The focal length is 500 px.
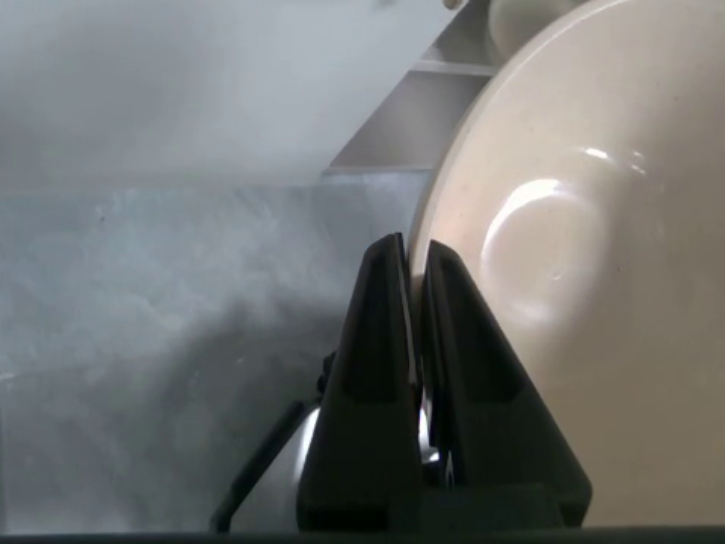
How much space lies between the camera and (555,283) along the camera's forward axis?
175 mm

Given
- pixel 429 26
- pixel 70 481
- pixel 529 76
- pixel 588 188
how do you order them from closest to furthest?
pixel 529 76 → pixel 588 188 → pixel 429 26 → pixel 70 481

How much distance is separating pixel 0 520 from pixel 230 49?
0.655 m

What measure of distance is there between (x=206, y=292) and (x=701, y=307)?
0.688 m

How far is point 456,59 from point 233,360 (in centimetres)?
53.0

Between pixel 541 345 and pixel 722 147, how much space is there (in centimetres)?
8.6

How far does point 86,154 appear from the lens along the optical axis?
1.604ft

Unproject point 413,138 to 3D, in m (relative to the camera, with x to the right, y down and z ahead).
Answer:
(0.077, -0.205, 0.755)

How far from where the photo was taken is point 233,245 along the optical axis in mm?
779

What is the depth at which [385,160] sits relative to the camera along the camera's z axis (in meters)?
0.737

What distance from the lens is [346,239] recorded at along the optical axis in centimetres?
84.6

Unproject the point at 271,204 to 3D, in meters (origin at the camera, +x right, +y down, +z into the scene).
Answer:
(-0.149, -0.110, 0.809)

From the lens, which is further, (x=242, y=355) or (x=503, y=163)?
(x=242, y=355)

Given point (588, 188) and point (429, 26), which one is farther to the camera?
point (429, 26)

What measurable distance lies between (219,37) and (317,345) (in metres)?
0.560

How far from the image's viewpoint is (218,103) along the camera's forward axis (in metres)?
0.416

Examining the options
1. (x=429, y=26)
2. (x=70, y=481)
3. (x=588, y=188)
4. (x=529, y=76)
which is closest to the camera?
(x=529, y=76)

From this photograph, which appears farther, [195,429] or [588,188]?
[195,429]

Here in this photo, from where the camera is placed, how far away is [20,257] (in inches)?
26.55

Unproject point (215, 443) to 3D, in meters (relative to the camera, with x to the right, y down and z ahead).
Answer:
(-0.220, 0.256, 0.732)

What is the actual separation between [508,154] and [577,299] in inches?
2.44

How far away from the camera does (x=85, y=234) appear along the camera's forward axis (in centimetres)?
70.6

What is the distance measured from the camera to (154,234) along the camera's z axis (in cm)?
74.0
